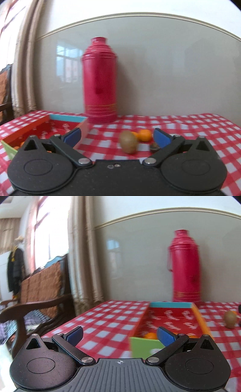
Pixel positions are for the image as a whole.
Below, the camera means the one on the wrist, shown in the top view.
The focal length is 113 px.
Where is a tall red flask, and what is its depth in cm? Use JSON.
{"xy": [100, 81], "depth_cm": 40.4}
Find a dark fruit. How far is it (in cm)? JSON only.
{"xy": [154, 147], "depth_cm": 24.5}
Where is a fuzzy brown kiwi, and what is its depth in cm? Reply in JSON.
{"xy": [128, 141], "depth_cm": 24.5}
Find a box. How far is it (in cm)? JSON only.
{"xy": [37, 125], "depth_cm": 30.4}
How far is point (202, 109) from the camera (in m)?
0.49
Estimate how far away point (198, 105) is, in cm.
49.3
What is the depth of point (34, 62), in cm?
63.7
